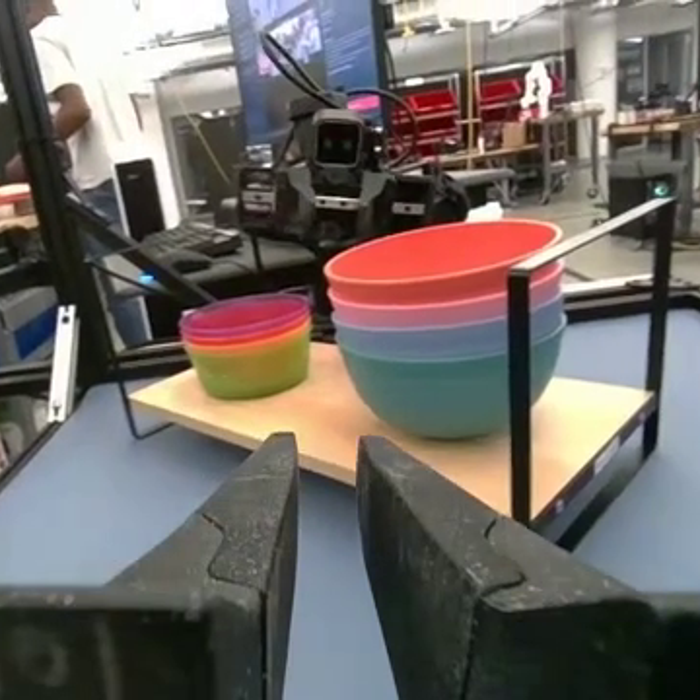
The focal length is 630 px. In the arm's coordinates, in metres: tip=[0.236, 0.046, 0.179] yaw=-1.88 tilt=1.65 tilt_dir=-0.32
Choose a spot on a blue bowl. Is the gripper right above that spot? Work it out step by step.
Blue bowl: at (438, 397)
Spot straight below the gripper: below the picture
Offset right in the picture: about 0.075 m
Offset up in the picture: about 0.249 m
Picture right, in the arm's axes = (cos(yaw), sin(yaw)) = (cos(-1.88), sin(-1.88)) = (-0.304, -0.953)
Picture up, in the arm's axes = (-sin(yaw), cos(yaw)) = (0.953, -0.304)
Move = offset right * picture right + offset up * picture up = 0.075 * (-0.304, -0.953) + 0.249 * (0.953, -0.304) = (0.214, -0.147) m
New position = tip + move = (0.236, 0.046) + (0.214, -0.147) = (0.450, -0.101) m
Distance to move = sqrt(0.214^2 + (-0.147)^2) = 0.260 m
Lined up (within 0.02 m)? 0.260 >= 0.02, so no
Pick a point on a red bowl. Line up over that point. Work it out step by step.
Red bowl: at (459, 275)
Spot straight below the gripper: below the picture
Offset right in the picture: about 0.090 m
Offset up in the picture: about 0.235 m
Picture right, in the arm's axes = (cos(yaw), sin(yaw)) = (cos(-1.88), sin(-1.88)) = (-0.304, -0.953)
Picture up, in the arm's axes = (-sin(yaw), cos(yaw)) = (0.953, -0.304)
Move = offset right * picture right + offset up * picture up = 0.090 * (-0.304, -0.953) + 0.235 * (0.953, -0.304) = (0.197, -0.157) m
New position = tip + move = (0.236, 0.046) + (0.197, -0.157) = (0.433, -0.111) m
Distance to move = sqrt(0.197^2 + (-0.157)^2) = 0.252 m
Lined up before the move (within 0.02 m)? 0.252 >= 0.02, so no
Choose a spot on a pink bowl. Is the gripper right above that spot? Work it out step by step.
Pink bowl: at (481, 310)
Spot straight below the gripper: below the picture
Offset right in the picture: about 0.099 m
Offset up in the picture: about 0.235 m
Picture right, in the arm's axes = (cos(yaw), sin(yaw)) = (cos(-1.88), sin(-1.88)) = (-0.304, -0.953)
Picture up, in the arm's axes = (-sin(yaw), cos(yaw)) = (0.953, -0.304)
Move = offset right * picture right + offset up * picture up = 0.099 * (-0.304, -0.953) + 0.235 * (0.953, -0.304) = (0.194, -0.166) m
New position = tip + move = (0.236, 0.046) + (0.194, -0.166) = (0.430, -0.120) m
Distance to move = sqrt(0.194^2 + (-0.166)^2) = 0.255 m
Lined up (within 0.02 m)? 0.255 >= 0.02, so no
